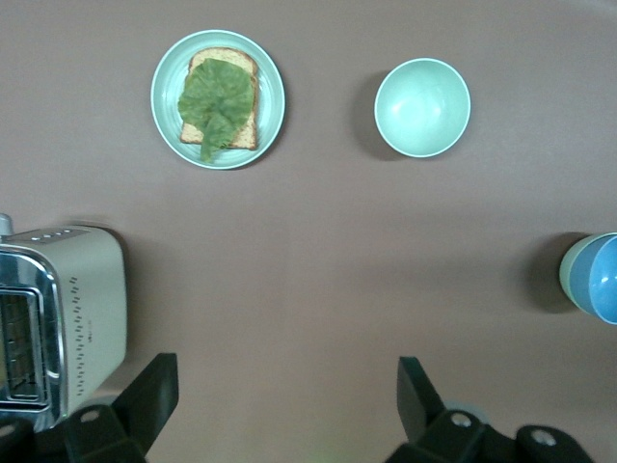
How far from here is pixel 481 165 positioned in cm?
59.1

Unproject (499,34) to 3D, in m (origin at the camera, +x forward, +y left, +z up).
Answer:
(0.558, -0.284, 0.303)

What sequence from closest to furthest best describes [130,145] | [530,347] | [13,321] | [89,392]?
[13,321] < [89,392] < [130,145] < [530,347]

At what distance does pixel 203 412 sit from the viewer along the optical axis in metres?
0.67

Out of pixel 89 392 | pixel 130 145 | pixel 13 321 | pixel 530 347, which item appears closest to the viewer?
pixel 13 321

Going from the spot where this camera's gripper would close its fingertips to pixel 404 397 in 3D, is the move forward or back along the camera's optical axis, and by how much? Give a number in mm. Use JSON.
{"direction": "back", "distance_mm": 26}

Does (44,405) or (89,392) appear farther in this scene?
(89,392)

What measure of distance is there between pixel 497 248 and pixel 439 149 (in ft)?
0.67

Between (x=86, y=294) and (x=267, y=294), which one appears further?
(x=267, y=294)

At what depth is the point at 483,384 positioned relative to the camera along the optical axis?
654 millimetres

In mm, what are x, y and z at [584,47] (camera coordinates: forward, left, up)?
(561, -413, 284)

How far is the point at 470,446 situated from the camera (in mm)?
93

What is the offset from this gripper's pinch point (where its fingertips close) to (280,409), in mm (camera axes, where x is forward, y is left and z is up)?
(501, 46, -248)

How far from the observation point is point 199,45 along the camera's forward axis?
550 mm

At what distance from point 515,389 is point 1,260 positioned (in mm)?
795

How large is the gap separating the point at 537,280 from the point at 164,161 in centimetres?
64.3

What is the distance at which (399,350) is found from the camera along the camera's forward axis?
0.64 metres

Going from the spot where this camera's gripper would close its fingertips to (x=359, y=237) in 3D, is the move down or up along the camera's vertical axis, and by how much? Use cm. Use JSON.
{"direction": "up", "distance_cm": 5.9}

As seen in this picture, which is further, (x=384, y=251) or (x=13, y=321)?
(x=384, y=251)

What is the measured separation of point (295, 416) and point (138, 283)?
1.184 feet

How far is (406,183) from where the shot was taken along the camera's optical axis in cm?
59.6

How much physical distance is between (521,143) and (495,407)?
1.505 feet

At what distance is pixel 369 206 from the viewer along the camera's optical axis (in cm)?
60.2

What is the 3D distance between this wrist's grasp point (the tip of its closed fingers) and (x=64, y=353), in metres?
0.43

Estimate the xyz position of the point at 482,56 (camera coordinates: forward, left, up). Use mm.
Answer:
(563, -260, 272)

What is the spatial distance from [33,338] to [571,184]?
0.80 m

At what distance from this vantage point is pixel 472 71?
567 mm
